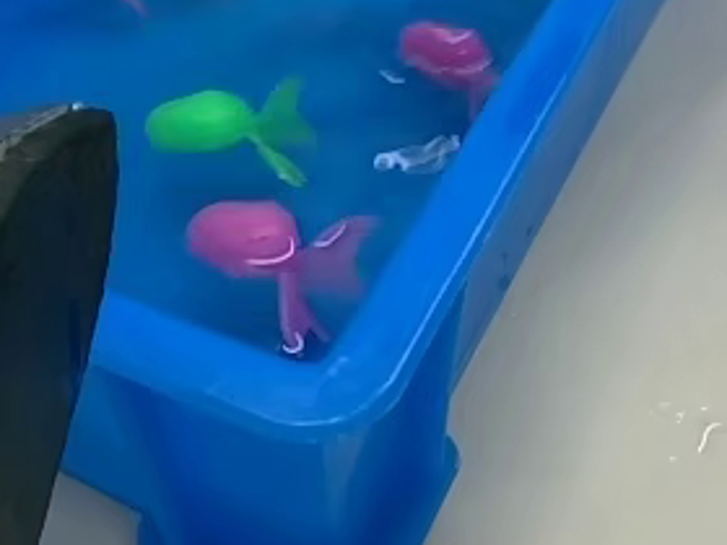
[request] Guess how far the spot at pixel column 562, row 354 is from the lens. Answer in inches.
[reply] Roughly 9 inches.
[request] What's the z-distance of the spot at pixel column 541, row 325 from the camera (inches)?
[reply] The camera is 9 inches from the spot at pixel column 541, row 325.
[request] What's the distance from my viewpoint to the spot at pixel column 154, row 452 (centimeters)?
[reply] Its depth is about 16 centimeters.
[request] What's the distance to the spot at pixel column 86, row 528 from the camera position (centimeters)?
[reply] 20 centimeters, roughly.
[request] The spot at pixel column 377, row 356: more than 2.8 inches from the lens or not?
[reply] yes
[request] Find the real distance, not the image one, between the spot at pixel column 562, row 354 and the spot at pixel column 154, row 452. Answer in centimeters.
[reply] ~10 centimeters
